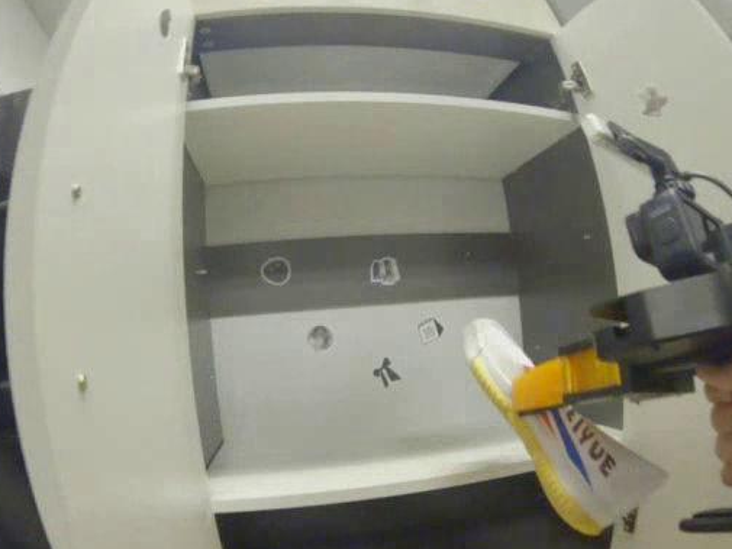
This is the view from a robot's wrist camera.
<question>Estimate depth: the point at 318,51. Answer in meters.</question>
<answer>about 0.628 meters</answer>
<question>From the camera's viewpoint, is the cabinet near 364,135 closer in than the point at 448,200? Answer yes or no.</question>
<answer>yes</answer>
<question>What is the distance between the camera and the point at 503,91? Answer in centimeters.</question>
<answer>about 72.7 centimeters</answer>
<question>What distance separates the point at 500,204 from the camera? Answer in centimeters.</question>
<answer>about 74.7 centimeters</answer>
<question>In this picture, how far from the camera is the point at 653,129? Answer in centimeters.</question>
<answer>about 41.5 centimeters</answer>
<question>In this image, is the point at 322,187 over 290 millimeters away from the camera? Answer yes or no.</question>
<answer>yes</answer>
